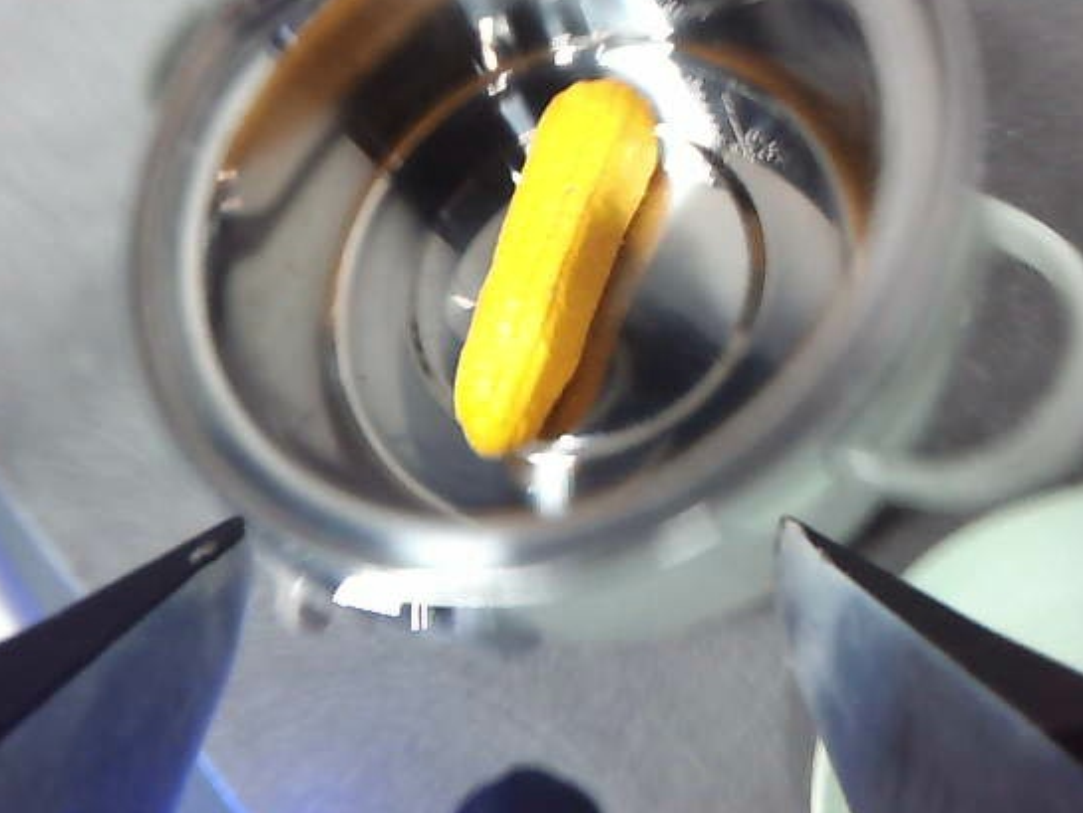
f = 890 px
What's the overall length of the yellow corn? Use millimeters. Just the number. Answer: 137
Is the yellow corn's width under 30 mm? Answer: No.
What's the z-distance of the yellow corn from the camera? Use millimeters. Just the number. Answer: 289
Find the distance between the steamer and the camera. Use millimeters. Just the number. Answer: 262
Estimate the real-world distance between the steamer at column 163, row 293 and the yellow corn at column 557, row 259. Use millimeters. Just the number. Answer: 120
